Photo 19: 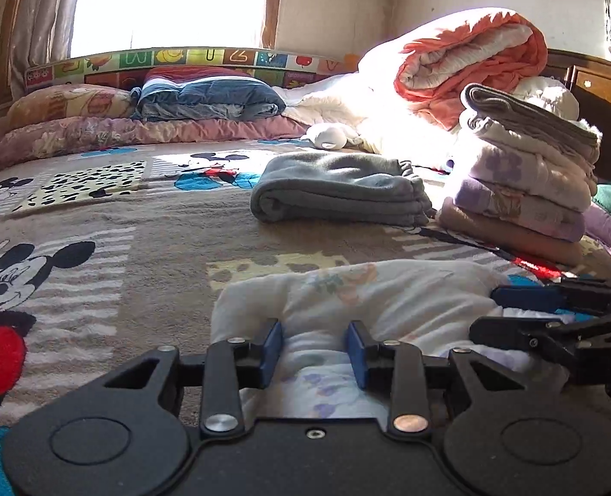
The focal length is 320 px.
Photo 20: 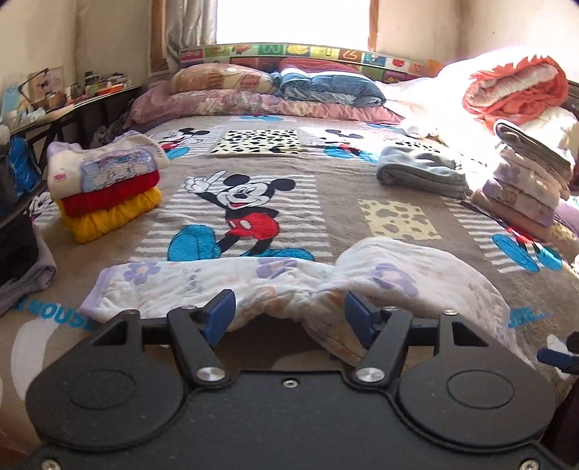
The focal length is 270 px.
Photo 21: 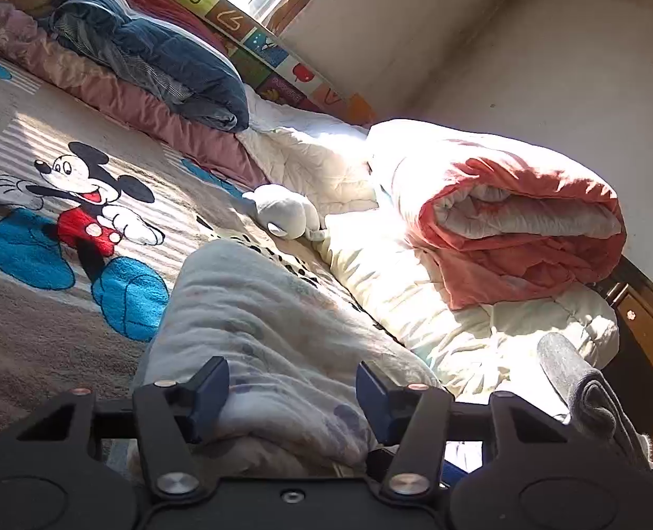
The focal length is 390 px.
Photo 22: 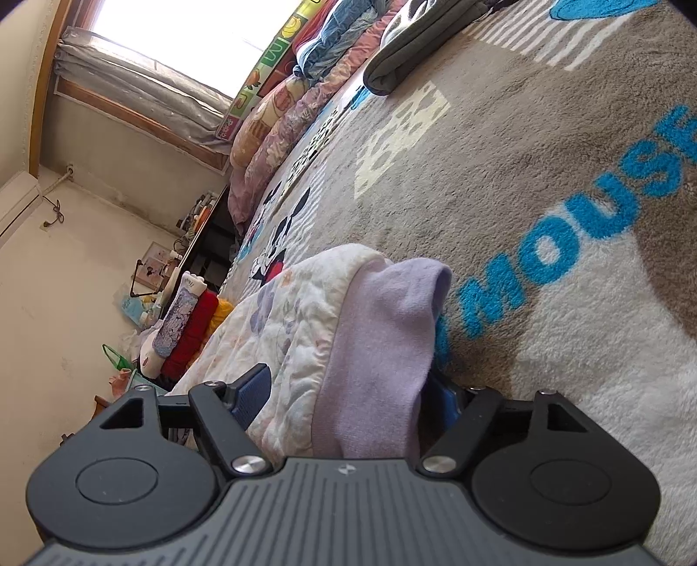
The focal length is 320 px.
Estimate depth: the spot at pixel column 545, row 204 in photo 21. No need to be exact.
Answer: 685mm
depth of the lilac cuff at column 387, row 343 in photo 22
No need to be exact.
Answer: 114mm
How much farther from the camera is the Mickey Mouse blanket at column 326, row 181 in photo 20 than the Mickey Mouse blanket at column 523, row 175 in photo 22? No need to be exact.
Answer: 441mm
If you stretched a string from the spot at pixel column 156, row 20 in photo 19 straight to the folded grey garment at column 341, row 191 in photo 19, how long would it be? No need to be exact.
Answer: 1476mm
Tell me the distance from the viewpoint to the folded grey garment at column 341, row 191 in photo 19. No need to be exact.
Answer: 377mm
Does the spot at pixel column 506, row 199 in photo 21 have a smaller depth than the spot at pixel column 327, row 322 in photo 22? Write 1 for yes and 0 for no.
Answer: 0
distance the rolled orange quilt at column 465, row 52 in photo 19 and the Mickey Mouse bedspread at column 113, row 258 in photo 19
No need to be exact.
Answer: 929mm
